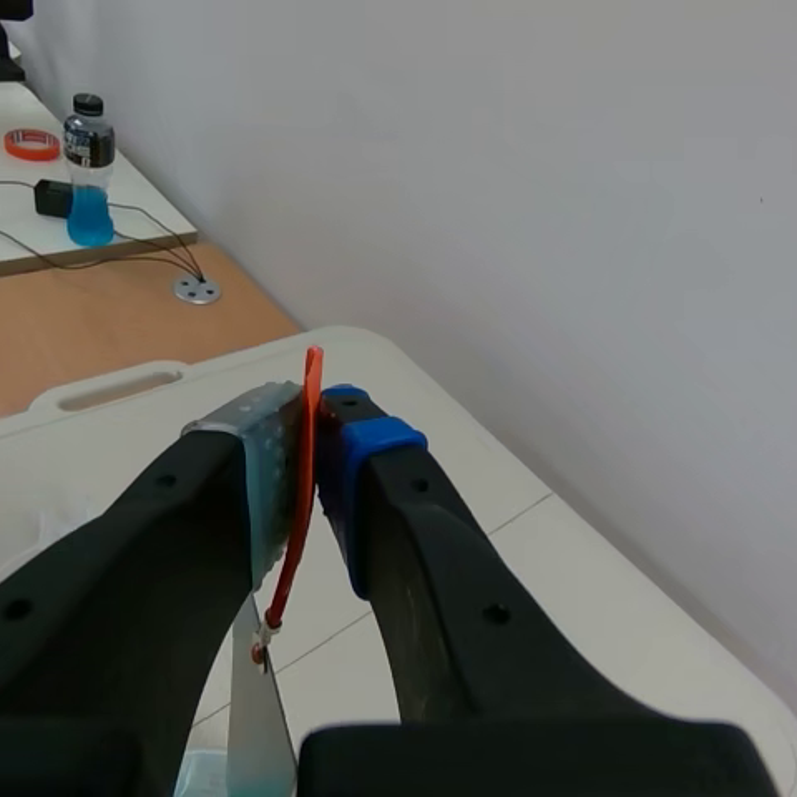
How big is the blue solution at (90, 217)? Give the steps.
Real span ≈ 9.0 cm
Opposite edges: (90, 186), (90, 246)
Span in the image = 246 − 186 = 60 px
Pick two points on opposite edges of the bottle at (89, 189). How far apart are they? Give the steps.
Real span ≈ 22.1 cm
Opposite edges: (89, 95), (89, 244)
Span in the image = 244 − 95 = 149 px
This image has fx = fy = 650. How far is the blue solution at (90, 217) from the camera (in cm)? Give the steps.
Distance from the camera = focal length × real span / span in the image = 650 × 9.0 / 60 = 97.5 cm
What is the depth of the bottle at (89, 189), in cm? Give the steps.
Distance from the camera = focal length × real span / span in the image = 650 × 22.1 / 149 = 96.4 cm
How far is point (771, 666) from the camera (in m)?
0.634
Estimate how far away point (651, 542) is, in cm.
68.8
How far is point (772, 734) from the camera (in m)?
0.459
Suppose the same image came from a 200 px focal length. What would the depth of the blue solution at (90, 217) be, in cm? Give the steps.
Distance from the camera = focal length × real span / span in the image = 200 × 9.0 / 60 = 30.0 cm
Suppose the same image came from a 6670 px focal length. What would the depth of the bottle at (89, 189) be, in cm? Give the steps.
Distance from the camera = focal length × real span / span in the image = 6670 × 22.1 / 149 = 989.3 cm
